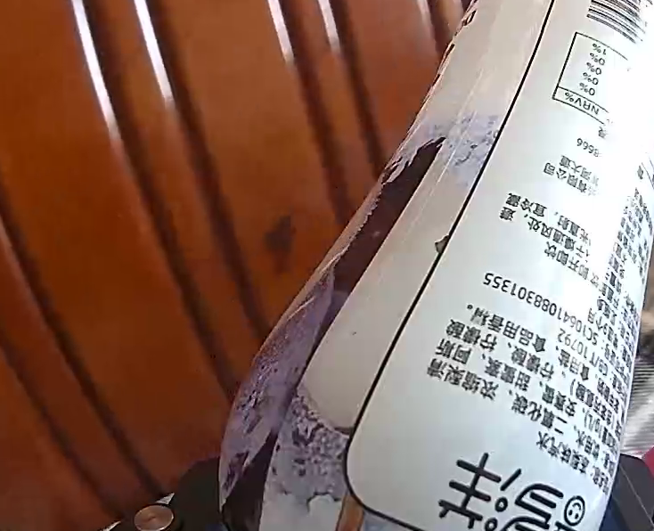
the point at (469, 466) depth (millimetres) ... 61
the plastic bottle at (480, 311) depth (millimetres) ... 69
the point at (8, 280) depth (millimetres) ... 309
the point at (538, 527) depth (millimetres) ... 60
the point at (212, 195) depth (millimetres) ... 369
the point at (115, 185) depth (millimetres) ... 335
